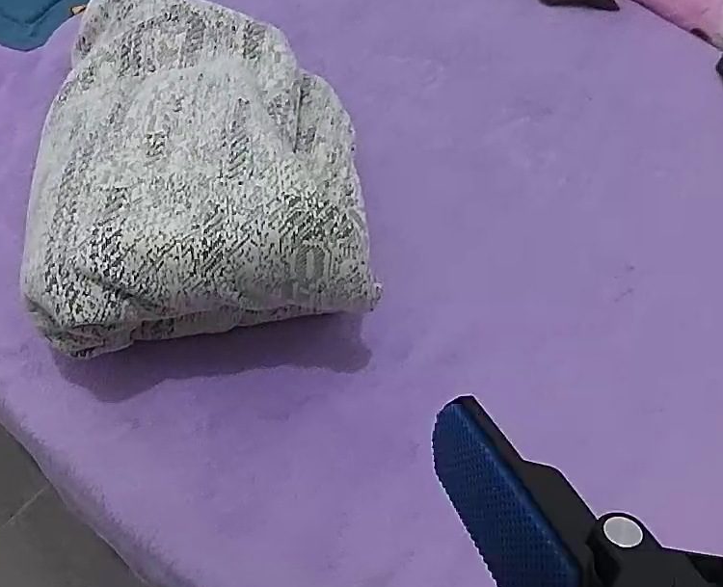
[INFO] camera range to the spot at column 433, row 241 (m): 0.540
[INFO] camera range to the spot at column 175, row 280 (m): 0.346
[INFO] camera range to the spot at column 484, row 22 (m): 0.780
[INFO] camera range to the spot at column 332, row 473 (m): 0.415
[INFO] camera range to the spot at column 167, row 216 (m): 0.355
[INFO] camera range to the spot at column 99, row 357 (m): 0.451
